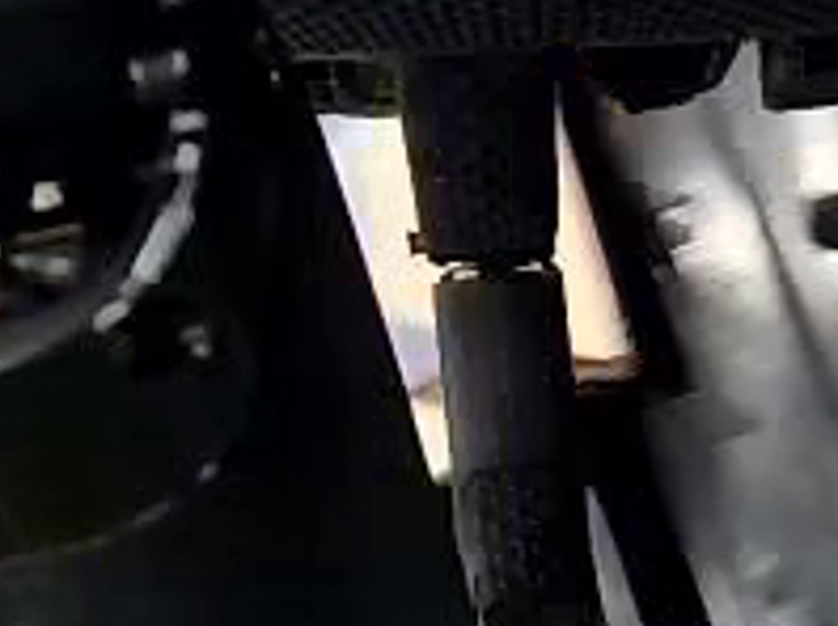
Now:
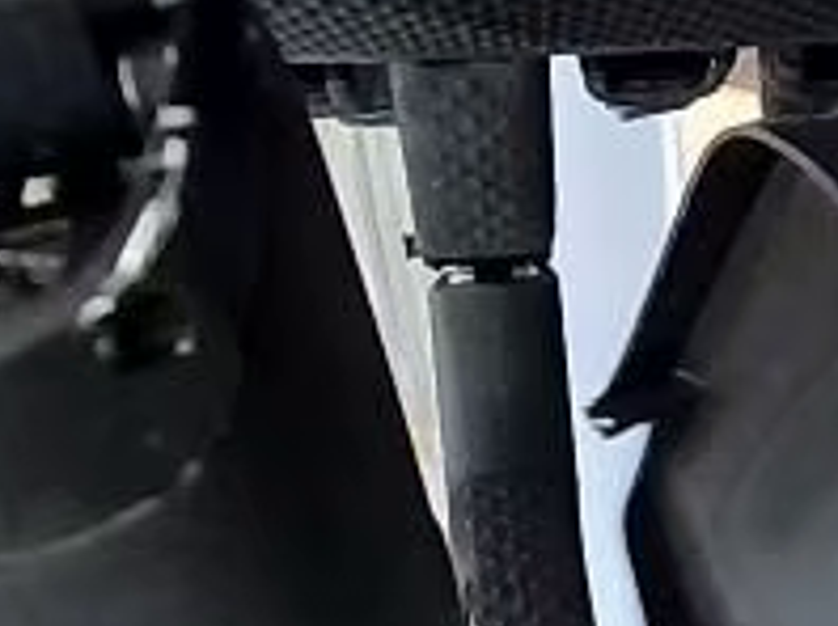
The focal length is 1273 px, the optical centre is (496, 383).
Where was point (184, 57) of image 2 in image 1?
on the gripper
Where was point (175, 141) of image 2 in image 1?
on the gripper
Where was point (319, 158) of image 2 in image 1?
on the gripper
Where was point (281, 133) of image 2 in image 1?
on the gripper
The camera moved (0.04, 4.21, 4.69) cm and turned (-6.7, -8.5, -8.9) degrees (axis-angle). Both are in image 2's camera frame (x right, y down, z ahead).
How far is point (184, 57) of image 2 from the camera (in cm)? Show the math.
In image 1: it moves with the camera, so can't triangulate
Estimated depth ≈ 6.2 cm
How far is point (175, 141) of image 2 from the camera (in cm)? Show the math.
In image 1: it moves with the camera, so can't triangulate
Estimated depth ≈ 6.0 cm
